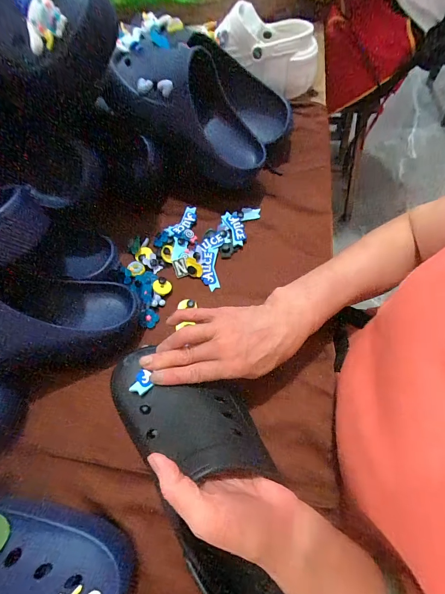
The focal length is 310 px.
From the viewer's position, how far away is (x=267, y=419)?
34.0 cm

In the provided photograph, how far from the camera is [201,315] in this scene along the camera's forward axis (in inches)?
12.59

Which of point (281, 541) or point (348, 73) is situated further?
point (348, 73)

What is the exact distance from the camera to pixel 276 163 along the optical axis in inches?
19.15

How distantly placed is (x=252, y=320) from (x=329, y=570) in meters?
0.193

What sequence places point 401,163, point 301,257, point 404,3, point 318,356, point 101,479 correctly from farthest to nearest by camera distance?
point 401,163, point 404,3, point 301,257, point 318,356, point 101,479

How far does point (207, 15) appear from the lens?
593 millimetres

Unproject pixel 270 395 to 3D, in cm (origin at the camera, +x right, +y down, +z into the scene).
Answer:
(5.4, 11.0, 34.9)

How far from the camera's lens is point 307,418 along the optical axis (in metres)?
0.338

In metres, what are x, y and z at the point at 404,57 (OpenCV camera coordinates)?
(0.433, -0.570, 0.746)

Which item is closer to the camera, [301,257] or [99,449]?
[99,449]

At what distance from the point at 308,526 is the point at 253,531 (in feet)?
0.155

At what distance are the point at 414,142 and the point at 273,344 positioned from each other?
1.609 metres

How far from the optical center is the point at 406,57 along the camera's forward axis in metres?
0.751

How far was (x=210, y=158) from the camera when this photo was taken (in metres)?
0.444

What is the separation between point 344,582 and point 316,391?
0.162 m

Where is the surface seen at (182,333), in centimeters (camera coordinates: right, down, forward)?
(-3.9, 3.6, 30.6)

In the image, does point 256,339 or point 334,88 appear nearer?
point 256,339

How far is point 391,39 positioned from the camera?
2.169 feet

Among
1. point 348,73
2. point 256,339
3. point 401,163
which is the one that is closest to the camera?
point 256,339

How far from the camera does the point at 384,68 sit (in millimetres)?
737

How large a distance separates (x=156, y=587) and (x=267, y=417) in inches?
7.17

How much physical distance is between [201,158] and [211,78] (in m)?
0.096
